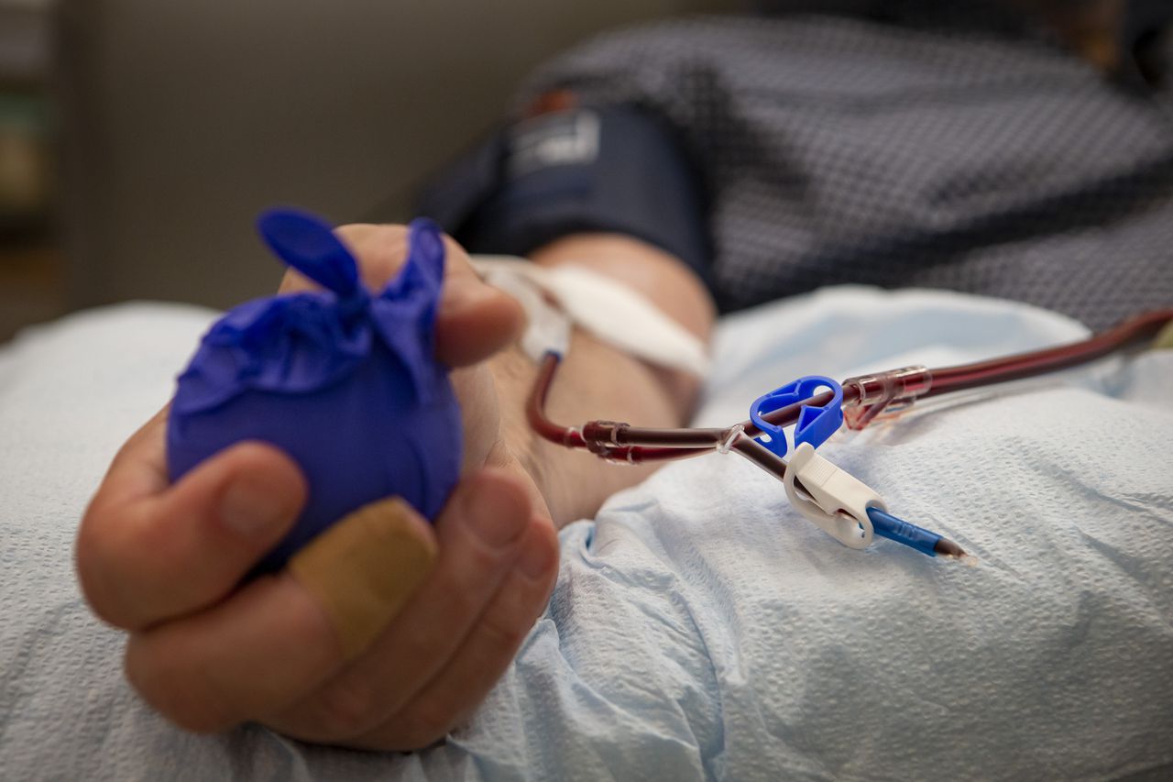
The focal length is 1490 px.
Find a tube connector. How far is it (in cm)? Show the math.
Location: (883, 393)
Opposite edges: (843, 411), (931, 373)
Apparent size = sqrt((931 - 843)**2 + (411 - 373)**2) = 96 px
Actual size ~ 2.6 cm
Depth = focal length * actual size / apparent size = 1490 * 2.6 / 96 = 40.4 cm
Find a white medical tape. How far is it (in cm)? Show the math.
Location: (597, 309)
Opposite edges: (473, 258), (707, 358)
Apparent size = sqrt((707 - 473)**2 + (358 - 258)**2) = 254 px
Actual size ~ 9.1 cm
Depth = focal length * actual size / apparent size = 1490 * 9.1 / 254 = 53.4 cm
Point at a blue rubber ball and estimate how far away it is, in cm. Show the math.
Location: (329, 383)
Opposite edges: (279, 566), (350, 253)
Apparent size = sqrt((350 - 279)**2 + (566 - 253)**2) = 321 px
Actual size ~ 6.8 cm
Depth = focal length * actual size / apparent size = 1490 * 6.8 / 321 = 31.6 cm
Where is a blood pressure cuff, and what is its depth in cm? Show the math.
Location: (574, 186)
Opposite edges: (422, 195), (700, 186)
Apparent size = sqrt((700 - 422)**2 + (195 - 186)**2) = 278 px
Actual size ~ 12.2 cm
Depth = focal length * actual size / apparent size = 1490 * 12.2 / 278 = 65.4 cm
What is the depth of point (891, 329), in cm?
52.2
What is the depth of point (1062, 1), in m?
0.71
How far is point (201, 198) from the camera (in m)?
0.82
